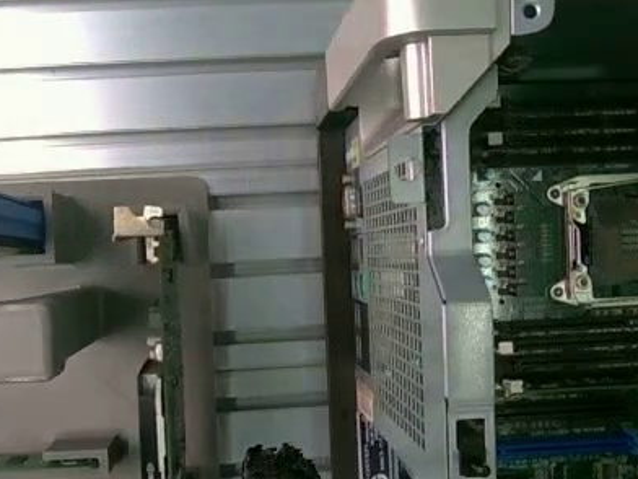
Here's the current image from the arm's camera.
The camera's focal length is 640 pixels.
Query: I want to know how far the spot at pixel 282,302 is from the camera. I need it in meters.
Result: Around 0.379 meters.
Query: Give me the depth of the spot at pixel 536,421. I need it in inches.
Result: About 14.8 inches.
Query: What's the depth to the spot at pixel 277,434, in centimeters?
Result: Its depth is about 37.7 centimeters.
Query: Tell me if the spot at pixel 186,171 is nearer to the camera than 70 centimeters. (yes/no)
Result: yes
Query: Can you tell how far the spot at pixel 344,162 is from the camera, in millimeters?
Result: About 367 millimeters from the camera.
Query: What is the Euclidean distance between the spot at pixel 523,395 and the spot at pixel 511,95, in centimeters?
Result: It's about 16.9 centimeters.
